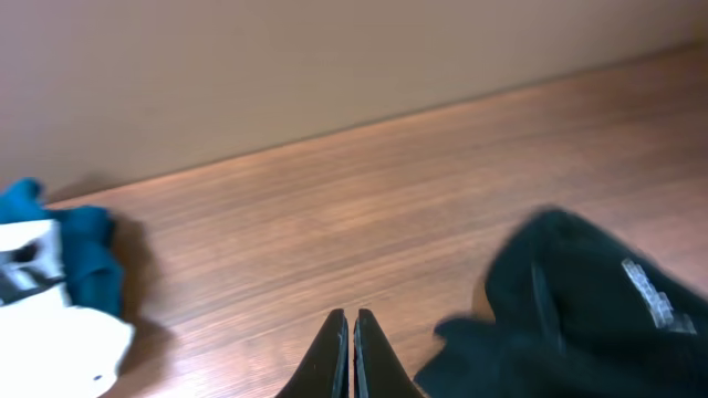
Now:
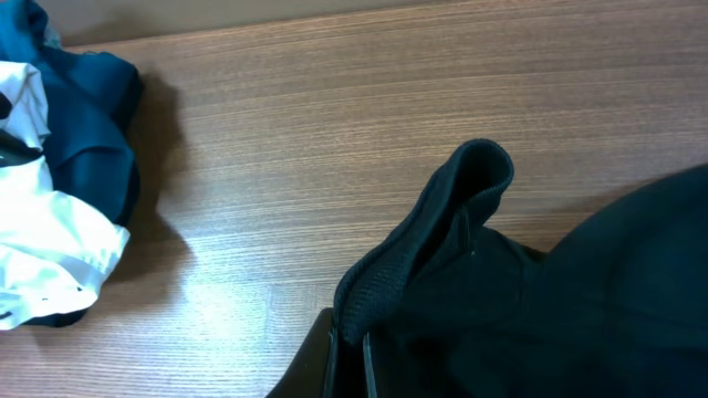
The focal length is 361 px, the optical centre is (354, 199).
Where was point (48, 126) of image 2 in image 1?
[63, 261]
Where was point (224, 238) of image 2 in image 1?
[201, 319]
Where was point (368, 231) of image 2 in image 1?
[307, 286]
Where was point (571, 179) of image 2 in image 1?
[421, 225]
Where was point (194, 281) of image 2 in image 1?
[184, 356]
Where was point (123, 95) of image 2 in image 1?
[105, 232]
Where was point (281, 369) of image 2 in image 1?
[268, 395]
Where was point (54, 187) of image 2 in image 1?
[73, 302]
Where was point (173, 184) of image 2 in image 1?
[151, 290]
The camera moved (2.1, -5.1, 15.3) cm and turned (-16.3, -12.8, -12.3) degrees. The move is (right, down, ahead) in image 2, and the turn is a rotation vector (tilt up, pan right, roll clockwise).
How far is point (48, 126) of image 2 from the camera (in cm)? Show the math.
Match in image 1: (63, 261)
Lens distortion: small
Without the rotation = (63, 261) rotated by (16.3, 12.8, 12.3) degrees = (179, 109)
Shift in x = 179 - 48 = 131 px
Pixels from centre = 179 - 354 = -175 px
Depth = (focal length · move right - pixels from centre · move ahead) / shift = (361 · 2.1 - (-175) · 15.3) / 131 = (758.1 - (-2677.5)) / 131 = 3435.6 / 131 = 26.2 cm
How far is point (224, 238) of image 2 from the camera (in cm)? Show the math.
Match in image 1: (201, 319)
Lens distortion: small
Without the rotation = (201, 319) rotated by (16.3, 12.8, 12.3) degrees = (284, 185)
Shift in x = 284 - 224 = 60 px
Pixels from centre = 284 - 354 = -70 px
Depth = (focal length · move right - pixels from centre · move ahead) / shift = (361 · 2.1 - (-70) · 15.3) / 60 = (758.1 - (-1071)) / 60 = 1829.1 / 60 = 30.5 cm
